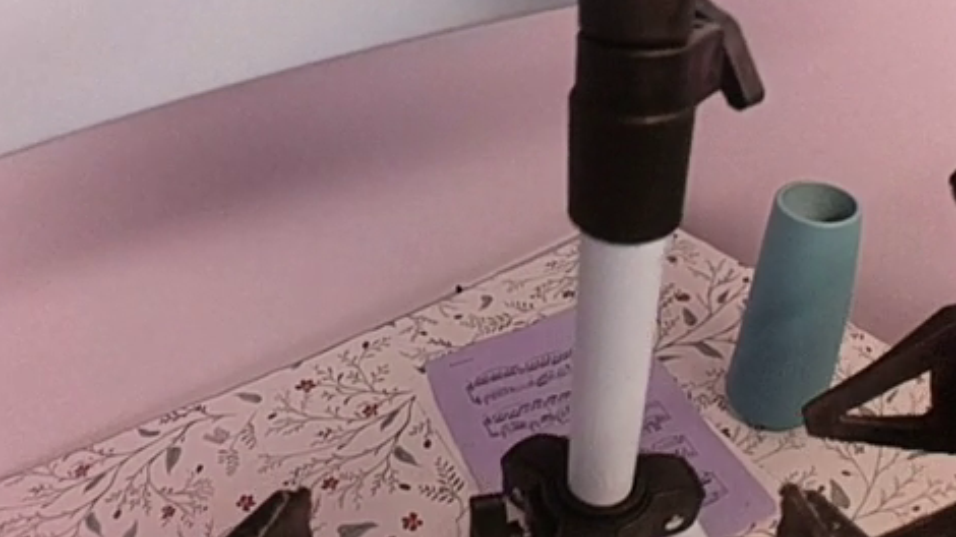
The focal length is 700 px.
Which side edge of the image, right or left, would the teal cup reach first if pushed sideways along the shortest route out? right
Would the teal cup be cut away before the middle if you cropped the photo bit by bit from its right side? yes
